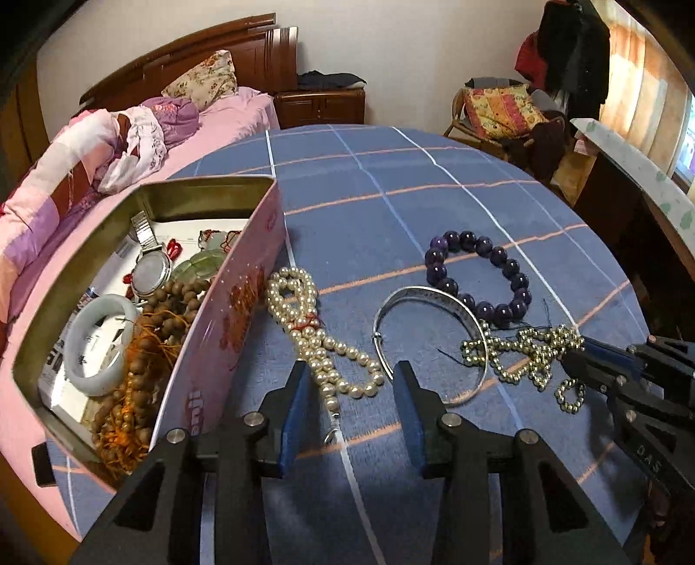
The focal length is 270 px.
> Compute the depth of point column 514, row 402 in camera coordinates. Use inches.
Approx. 4.8 inches.
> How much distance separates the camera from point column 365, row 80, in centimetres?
Approx. 141.7 centimetres.
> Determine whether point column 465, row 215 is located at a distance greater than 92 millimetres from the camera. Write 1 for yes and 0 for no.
1
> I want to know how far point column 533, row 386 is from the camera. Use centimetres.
Approx. 12.5 centimetres.
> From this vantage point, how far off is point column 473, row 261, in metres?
Approx. 0.184 metres.
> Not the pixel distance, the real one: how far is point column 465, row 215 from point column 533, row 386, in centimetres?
Approx. 15.6 centimetres.
